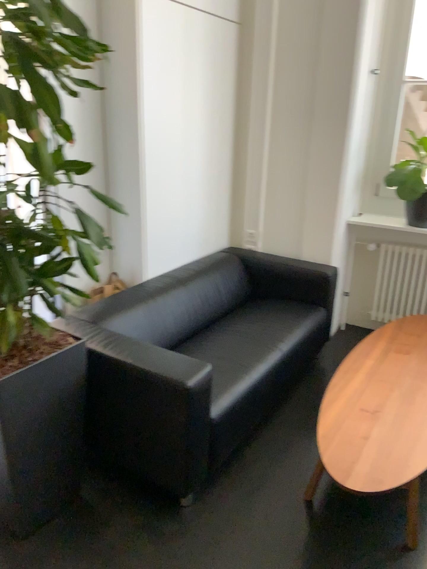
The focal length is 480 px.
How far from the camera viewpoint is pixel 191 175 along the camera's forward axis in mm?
3096

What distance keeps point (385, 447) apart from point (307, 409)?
0.93m

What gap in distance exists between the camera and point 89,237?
5.83 feet

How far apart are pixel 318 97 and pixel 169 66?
994mm

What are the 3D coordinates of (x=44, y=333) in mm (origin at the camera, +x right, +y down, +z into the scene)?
(-647, 212, 1830)

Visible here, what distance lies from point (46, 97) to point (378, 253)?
286cm

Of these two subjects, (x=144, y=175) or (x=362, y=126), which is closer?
(x=144, y=175)

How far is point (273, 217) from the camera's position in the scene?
3426 millimetres

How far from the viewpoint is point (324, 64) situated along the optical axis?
297cm

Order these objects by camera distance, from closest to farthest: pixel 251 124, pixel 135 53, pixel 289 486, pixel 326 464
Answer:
1. pixel 326 464
2. pixel 289 486
3. pixel 135 53
4. pixel 251 124

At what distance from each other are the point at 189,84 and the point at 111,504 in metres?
2.32

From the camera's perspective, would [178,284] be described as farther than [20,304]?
Yes

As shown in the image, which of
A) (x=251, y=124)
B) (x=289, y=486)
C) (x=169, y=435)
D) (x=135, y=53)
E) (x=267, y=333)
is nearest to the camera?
(x=169, y=435)

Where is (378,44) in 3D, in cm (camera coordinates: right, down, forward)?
(114, -161, 326)

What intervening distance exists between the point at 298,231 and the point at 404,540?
6.67ft

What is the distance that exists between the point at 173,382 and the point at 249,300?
1.58 m

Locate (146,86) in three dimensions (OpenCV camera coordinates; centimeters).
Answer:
(-35, -101, 251)

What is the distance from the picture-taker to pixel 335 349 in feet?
11.1

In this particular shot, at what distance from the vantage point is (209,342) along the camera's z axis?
2.58 metres

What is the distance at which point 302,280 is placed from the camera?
3.15m

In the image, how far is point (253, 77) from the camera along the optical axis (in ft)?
10.4

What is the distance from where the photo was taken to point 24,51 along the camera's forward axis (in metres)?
1.23

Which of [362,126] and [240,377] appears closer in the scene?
[240,377]
